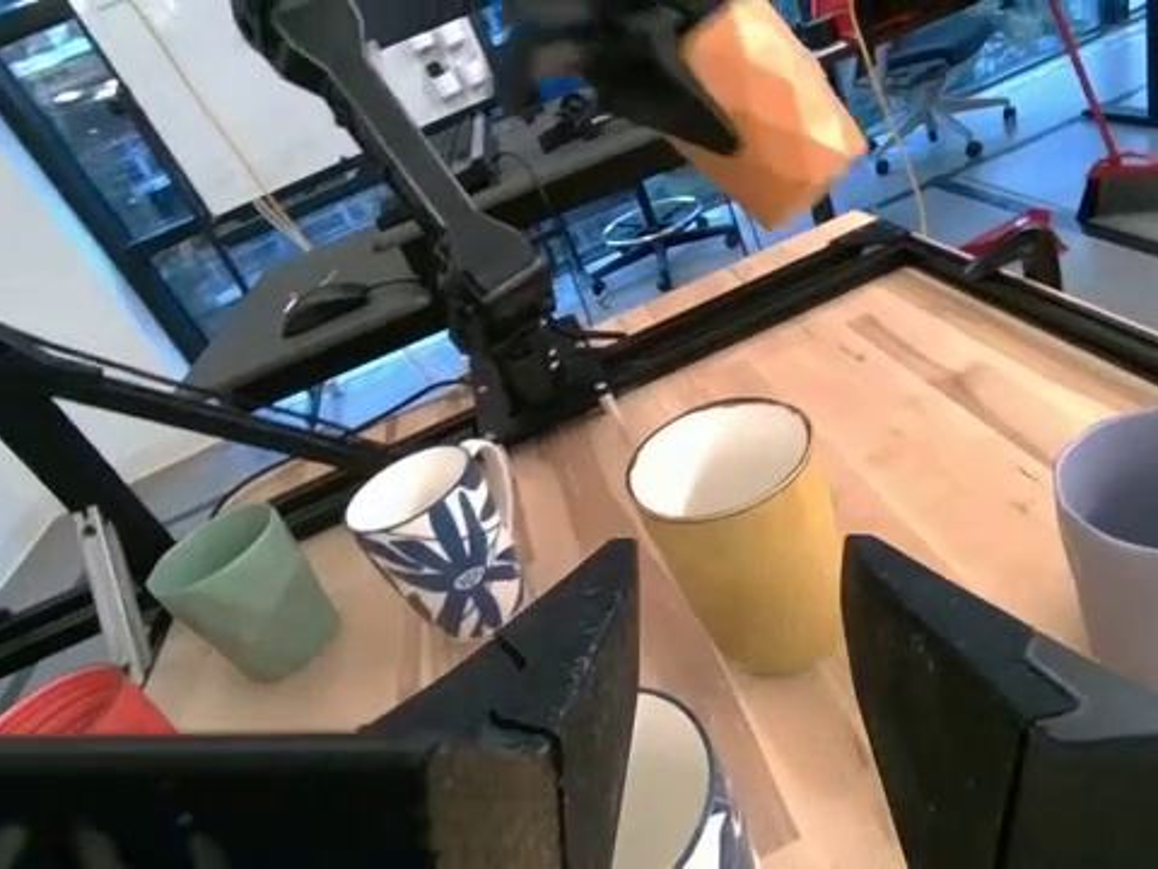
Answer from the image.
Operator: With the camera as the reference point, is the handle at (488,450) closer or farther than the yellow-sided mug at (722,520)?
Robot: farther
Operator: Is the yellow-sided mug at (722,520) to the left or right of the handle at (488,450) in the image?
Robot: right
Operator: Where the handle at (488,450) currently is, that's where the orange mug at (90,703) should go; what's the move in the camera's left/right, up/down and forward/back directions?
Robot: right: 19.2 cm / up: 13.5 cm / forward: 10.6 cm
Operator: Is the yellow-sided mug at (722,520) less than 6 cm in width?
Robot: no
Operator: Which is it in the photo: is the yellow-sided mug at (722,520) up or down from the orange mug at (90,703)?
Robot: up
